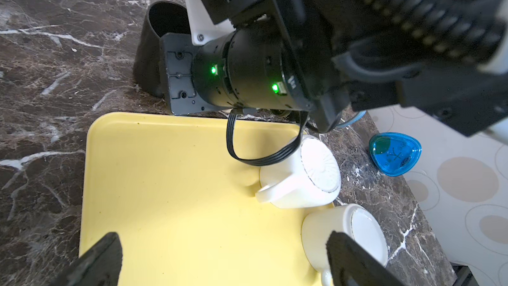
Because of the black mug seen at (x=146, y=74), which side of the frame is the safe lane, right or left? Right.
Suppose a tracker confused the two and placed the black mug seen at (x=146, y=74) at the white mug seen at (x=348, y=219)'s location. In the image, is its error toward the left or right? Right.
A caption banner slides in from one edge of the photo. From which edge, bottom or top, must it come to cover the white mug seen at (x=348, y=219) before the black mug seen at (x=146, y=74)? Bottom.
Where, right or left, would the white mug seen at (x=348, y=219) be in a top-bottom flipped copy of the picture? Right.
